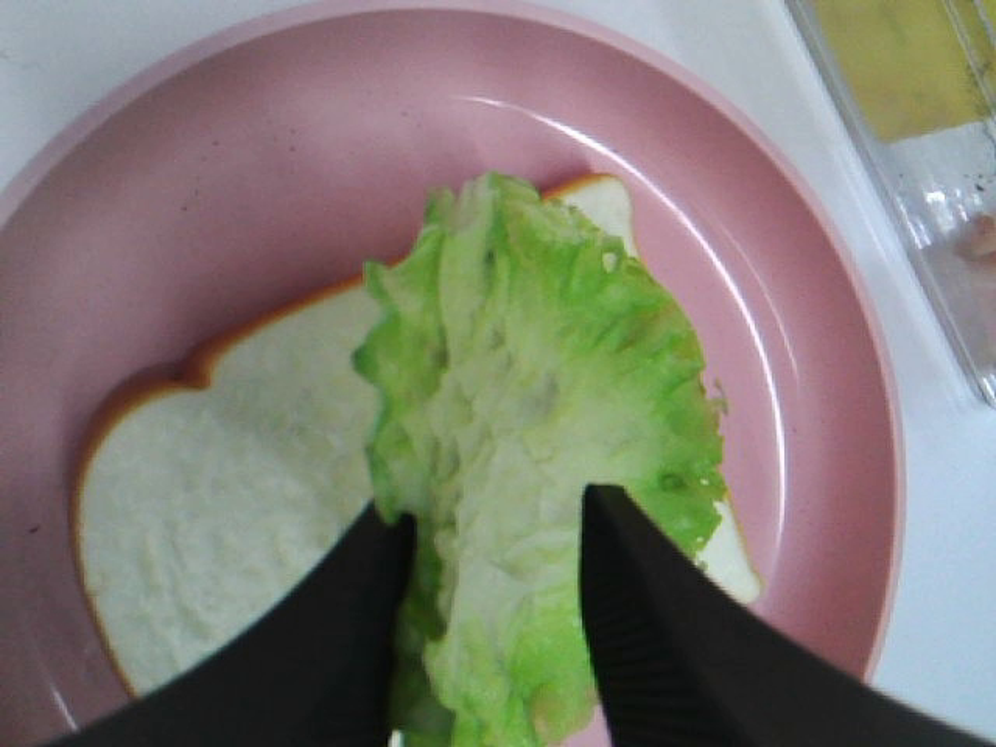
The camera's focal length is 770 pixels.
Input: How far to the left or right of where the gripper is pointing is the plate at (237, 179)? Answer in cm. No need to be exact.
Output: It comes to 5 cm left.
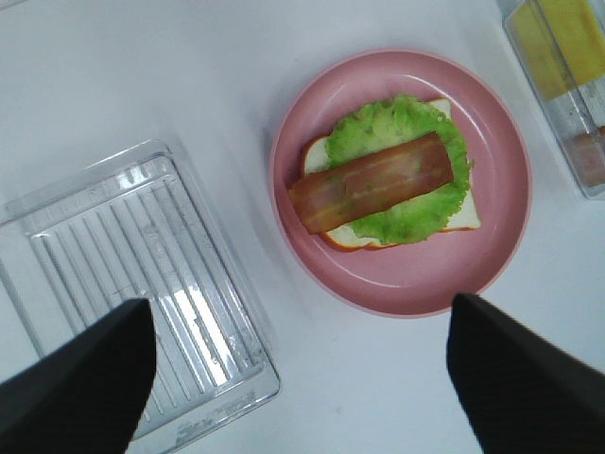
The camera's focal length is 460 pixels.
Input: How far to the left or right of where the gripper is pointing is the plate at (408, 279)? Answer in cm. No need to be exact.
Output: It comes to 9 cm right.
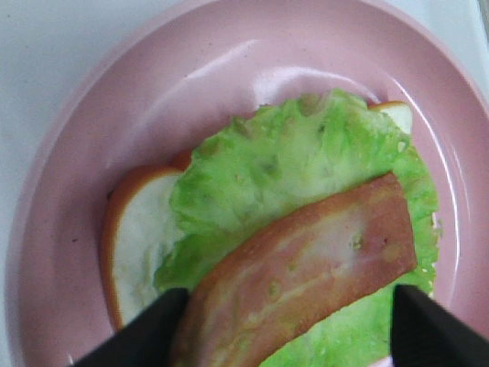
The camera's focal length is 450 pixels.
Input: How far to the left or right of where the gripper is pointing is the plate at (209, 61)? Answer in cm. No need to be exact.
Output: It comes to 3 cm left.
